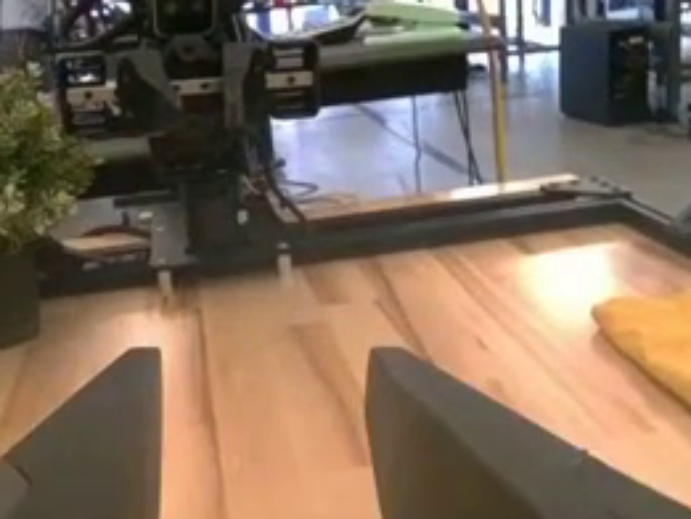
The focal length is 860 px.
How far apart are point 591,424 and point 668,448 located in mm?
40

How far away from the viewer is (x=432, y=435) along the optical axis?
0.087 m

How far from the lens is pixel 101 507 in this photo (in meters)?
0.064

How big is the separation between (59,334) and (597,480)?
64.3 centimetres

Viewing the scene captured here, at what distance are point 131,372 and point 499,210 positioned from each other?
77.6 centimetres

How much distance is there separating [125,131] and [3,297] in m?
0.169

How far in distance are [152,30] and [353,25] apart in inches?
22.35

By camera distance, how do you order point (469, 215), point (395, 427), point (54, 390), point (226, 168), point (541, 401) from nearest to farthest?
point (395, 427) < point (541, 401) < point (54, 390) < point (226, 168) < point (469, 215)

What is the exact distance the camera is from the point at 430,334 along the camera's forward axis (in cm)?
62.2

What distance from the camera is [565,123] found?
16.991ft

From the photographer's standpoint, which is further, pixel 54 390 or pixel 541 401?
pixel 54 390

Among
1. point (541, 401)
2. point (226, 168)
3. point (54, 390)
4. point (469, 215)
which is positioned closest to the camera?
point (541, 401)

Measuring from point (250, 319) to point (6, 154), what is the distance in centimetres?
22.4

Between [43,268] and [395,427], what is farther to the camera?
[43,268]

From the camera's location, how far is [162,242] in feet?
2.558

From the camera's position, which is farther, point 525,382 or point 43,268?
point 43,268

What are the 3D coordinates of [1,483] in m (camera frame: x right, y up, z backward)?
(-0.027, -0.018, -0.065)

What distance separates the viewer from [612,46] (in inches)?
188.42

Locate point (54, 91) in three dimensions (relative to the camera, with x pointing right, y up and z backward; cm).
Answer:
(-21.0, 12.1, -58.9)

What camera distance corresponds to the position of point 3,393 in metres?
0.571

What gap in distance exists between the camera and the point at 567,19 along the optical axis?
5086mm

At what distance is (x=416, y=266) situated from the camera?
75.7 centimetres

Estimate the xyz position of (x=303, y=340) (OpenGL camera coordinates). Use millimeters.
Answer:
(-33, -58, -626)
